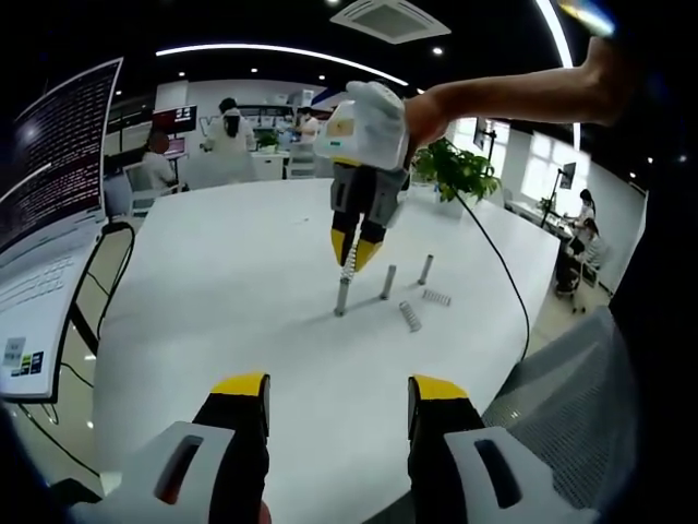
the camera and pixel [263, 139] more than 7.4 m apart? no
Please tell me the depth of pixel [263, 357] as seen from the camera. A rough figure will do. around 0.24 m
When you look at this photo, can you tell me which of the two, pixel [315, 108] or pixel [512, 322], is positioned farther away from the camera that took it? pixel [315, 108]
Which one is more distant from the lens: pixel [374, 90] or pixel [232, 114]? pixel [232, 114]
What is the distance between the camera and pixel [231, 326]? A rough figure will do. around 0.27 m
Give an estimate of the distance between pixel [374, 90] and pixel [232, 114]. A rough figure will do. around 2.43 m
